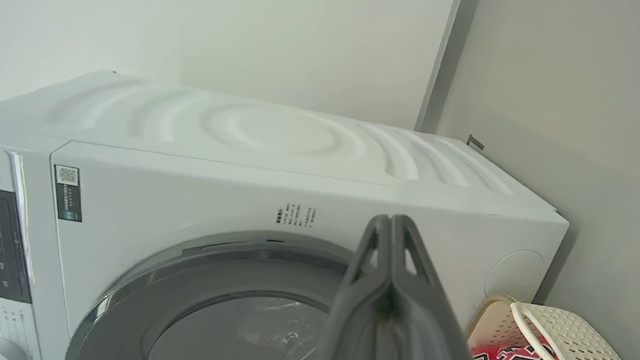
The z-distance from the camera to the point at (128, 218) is 46.3 cm.
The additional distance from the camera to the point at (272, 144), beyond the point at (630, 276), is 16.9 cm.
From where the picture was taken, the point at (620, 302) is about 42.7 cm away.
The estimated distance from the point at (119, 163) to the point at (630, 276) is 63.5 cm.
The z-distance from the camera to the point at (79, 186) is 44.4 cm.
